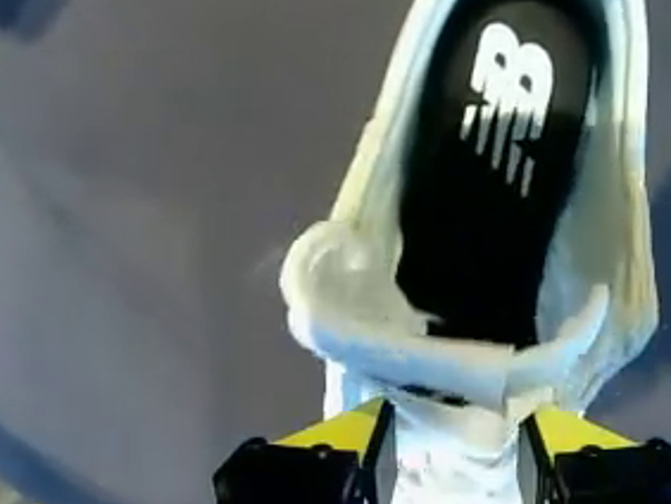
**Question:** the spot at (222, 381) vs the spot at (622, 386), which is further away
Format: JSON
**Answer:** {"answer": "spot at (222, 381)"}

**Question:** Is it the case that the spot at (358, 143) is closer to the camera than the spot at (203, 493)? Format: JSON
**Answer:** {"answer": true}

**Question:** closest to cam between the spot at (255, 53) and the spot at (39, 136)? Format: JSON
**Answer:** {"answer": "spot at (255, 53)"}

